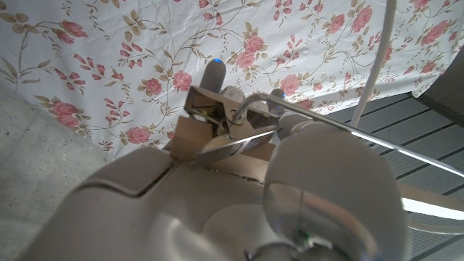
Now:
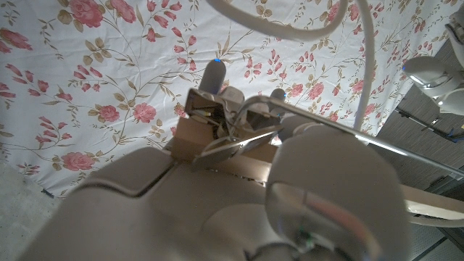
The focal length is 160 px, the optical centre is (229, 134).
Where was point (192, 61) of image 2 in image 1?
[218, 14]
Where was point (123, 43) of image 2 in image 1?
[153, 10]
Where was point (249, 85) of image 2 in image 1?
[280, 28]
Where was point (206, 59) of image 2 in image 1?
[231, 8]
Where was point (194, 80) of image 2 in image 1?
[222, 35]
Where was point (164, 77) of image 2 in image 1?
[194, 38]
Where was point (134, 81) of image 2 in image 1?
[168, 49]
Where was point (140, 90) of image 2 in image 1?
[175, 57]
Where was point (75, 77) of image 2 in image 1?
[121, 55]
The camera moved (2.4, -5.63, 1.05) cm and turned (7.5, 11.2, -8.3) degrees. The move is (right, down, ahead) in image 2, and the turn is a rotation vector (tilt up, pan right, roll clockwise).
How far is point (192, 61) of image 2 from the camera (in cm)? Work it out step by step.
Same point in image 1: (218, 14)
Lens distortion: small, but non-square pixels can throw off triangulation
Depth ≈ 41.3 cm
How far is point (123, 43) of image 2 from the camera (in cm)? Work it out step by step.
Same point in image 1: (153, 10)
Lens distortion: small, but non-square pixels can throw off triangulation
Depth ≈ 34.6 cm
